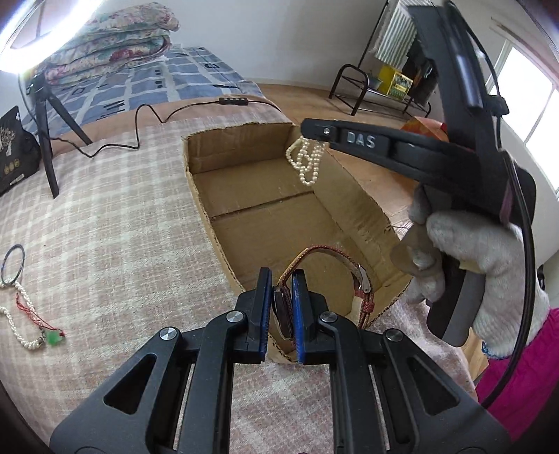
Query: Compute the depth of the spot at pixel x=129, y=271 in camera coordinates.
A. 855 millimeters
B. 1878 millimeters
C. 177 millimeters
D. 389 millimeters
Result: C.
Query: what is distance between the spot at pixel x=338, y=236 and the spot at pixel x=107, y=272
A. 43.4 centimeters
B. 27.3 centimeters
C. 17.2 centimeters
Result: B.
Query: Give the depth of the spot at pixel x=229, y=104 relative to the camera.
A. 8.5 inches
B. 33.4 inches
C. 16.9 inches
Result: C.
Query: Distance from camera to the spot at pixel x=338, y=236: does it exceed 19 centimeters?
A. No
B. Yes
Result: B.
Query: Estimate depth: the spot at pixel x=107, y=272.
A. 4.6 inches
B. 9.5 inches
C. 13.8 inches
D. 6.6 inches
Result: D.
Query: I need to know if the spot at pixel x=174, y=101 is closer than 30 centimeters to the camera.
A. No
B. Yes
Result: A.
